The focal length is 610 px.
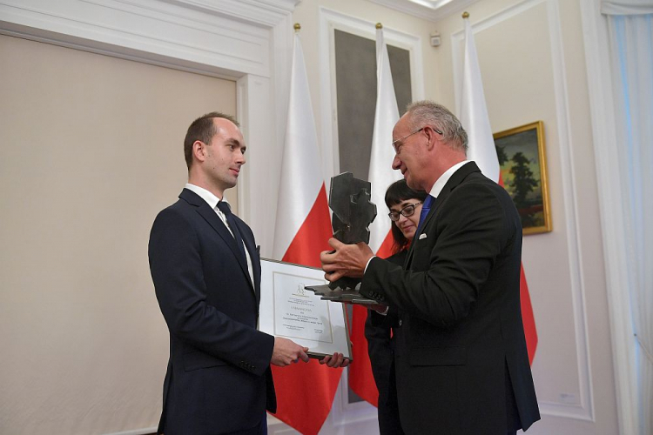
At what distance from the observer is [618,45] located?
4.27 m

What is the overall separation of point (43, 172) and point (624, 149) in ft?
12.2

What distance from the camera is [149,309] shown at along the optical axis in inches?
146

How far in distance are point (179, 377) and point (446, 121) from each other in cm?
133

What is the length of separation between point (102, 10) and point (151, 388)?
2.30m

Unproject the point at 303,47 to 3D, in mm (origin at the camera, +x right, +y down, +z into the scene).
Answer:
(-172, -1269, 4523)

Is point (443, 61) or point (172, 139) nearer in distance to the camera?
point (172, 139)

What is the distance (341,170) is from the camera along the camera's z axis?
15.2ft

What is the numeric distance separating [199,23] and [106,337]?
6.93ft

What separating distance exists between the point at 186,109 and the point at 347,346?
6.95 feet

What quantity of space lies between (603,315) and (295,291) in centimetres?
248

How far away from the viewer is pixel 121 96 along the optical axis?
3.80m

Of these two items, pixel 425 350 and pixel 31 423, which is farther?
pixel 31 423

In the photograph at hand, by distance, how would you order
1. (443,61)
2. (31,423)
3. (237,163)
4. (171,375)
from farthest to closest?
(443,61) > (31,423) > (237,163) > (171,375)

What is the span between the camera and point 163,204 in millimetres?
3859

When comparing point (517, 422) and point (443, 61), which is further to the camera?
point (443, 61)

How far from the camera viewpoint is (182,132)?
4.00 metres

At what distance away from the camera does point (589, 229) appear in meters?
4.22

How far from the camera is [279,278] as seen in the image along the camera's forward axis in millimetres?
2678

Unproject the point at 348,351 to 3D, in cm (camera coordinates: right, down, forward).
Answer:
(10, 61, 273)

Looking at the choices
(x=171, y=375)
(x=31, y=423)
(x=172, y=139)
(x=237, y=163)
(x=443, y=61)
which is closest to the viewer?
(x=171, y=375)

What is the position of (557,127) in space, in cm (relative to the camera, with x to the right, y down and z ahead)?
(170, -66, 446)

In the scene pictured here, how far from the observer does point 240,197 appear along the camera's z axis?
414cm
